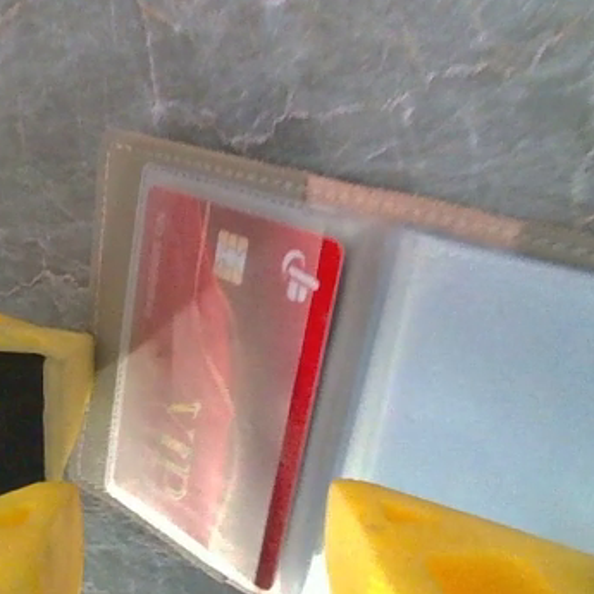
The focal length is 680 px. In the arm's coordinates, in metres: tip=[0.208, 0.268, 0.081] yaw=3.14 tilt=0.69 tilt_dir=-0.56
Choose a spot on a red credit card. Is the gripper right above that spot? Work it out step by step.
Red credit card: at (235, 284)
Going straight down, the gripper lands at: (358, 404)
Error right in the image ≈ -0.029 m
Error up in the image ≈ 0.023 m
Image right, in the arm's axes = (cos(yaw), sin(yaw)) = (cos(3.14), sin(3.14)) = (-1.000, 0.002)
Image up, in the arm's axes = (-sin(yaw), cos(yaw)) = (-0.002, -1.000)
Move = error right · image right + error up · image up = -0.029 · (-1.000, 0.002) + 0.023 · (-0.002, -1.000) = (0.029, -0.023) m
Target = tip + move = (0.208, 0.268) + (0.029, -0.023) = (0.237, 0.245) m
Length of the move = √(0.029² + (-0.023)²) = 0.037 m
Lined up (within 0.02 m)? 0.037 ≥ 0.02, so no
